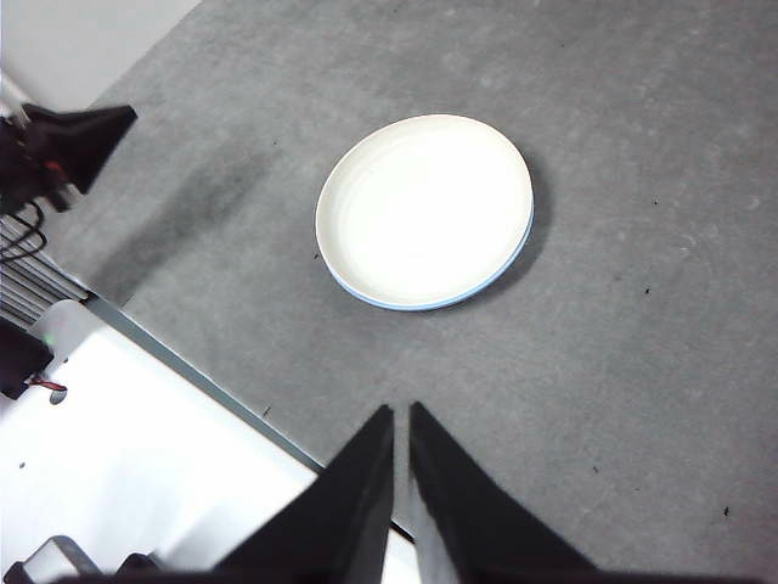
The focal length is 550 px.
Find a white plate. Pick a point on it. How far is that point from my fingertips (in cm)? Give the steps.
Where the fingertips would meet: at (403, 421), depth ≈ 12.3 cm
White plate: at (426, 207), depth ≈ 52.4 cm
Ahead = object depth − fingertip depth = 52.4 − 12.3 = 40.1 cm
Right of the fingertips ≈ 2.5 cm
Down from the fingertips ≈ -10.9 cm
Total distance = √(ahead² + right² + down²) = √(40.1² + 2.5² + (-10.9)²) = 41.6 cm
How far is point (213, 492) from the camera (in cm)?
44.6
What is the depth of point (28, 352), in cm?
52.7
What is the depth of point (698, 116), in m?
0.507
